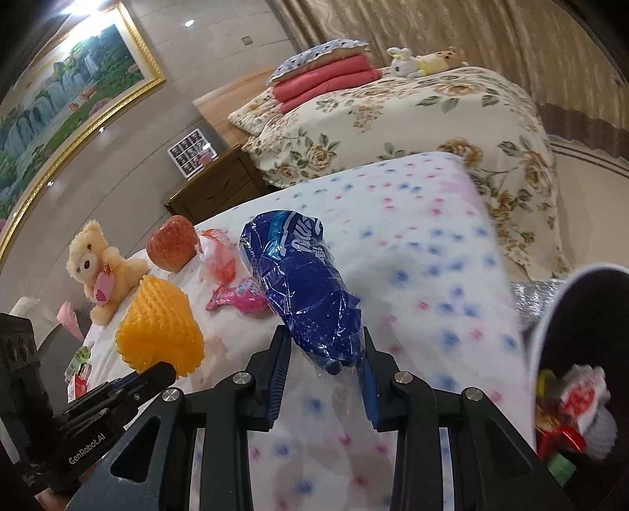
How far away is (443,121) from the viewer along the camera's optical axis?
0.553 m

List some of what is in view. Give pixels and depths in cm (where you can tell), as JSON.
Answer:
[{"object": "foam net", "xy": [161, 334]}, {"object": "pink wrapper", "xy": [236, 297], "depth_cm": 21.3}, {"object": "dark bin", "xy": [550, 311]}, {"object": "cream teddy bear", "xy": [98, 267]}, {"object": "crumpled blue plastic wrapper", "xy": [303, 283], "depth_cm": 11.0}, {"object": "floral cover", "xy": [413, 118], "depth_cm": 61.4}]

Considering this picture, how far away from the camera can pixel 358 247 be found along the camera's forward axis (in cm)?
20.1

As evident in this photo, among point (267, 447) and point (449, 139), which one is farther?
point (449, 139)

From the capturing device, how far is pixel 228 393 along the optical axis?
0.068 meters

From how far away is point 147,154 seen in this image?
111.1 centimetres

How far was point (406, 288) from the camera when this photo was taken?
154 mm

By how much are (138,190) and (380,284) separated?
1.616m

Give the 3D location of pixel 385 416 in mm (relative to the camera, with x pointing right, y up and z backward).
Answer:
(20, -45, -62)

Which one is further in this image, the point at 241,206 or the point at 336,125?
the point at 336,125

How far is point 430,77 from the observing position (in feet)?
2.087

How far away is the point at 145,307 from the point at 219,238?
14.3 centimetres

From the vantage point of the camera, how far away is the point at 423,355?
0.395 ft

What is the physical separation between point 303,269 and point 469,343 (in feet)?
0.326

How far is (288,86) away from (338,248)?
126.2 cm

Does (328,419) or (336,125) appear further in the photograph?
(336,125)

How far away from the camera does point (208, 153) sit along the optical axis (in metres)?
1.226

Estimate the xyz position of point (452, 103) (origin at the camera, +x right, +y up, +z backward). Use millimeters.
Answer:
(390, 487, -505)
